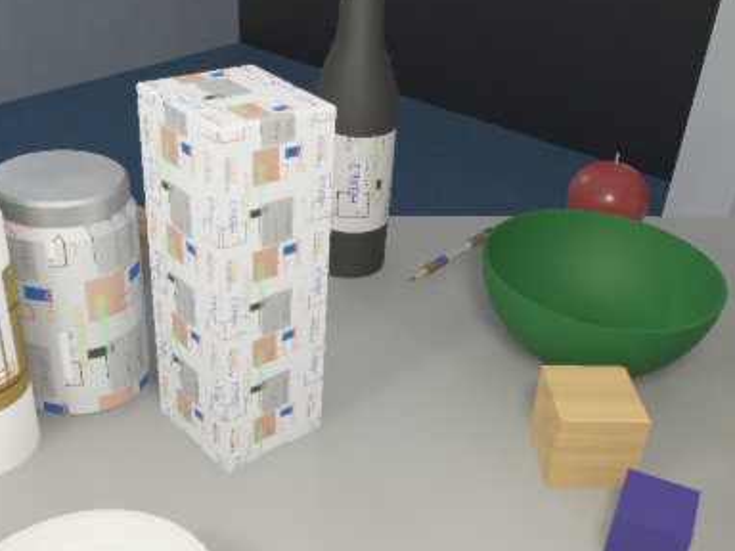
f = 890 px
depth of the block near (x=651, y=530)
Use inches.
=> 16.9 inches
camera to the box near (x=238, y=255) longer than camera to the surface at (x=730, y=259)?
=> No
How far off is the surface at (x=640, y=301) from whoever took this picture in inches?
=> 25.9 inches
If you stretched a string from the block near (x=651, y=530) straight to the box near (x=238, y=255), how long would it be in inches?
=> 9.6 inches
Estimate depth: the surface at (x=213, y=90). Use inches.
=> 17.4 inches
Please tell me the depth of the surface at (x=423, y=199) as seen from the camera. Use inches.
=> 116.8 inches
